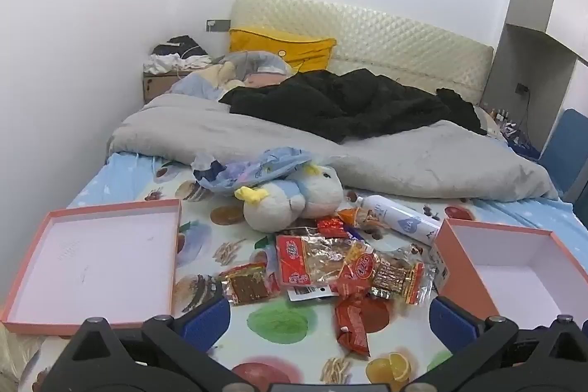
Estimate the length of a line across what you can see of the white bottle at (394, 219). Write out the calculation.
Actual span ≈ 5.7 cm
Edge pixels: (391, 228), (401, 204)
Span in pixels = sqrt((401 - 391)^2 + (228 - 204)^2) = 26 px
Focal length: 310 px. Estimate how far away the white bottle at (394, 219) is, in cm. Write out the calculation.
Depth = focal length * actual span / span in pixels = 310 * 5.7 / 26 = 68.0 cm
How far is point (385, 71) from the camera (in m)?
1.85
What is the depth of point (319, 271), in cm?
52.8
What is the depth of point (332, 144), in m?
0.83
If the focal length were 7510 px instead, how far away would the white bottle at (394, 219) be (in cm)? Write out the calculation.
Depth = focal length * actual span / span in pixels = 7510 * 5.7 / 26 = 1646.4 cm
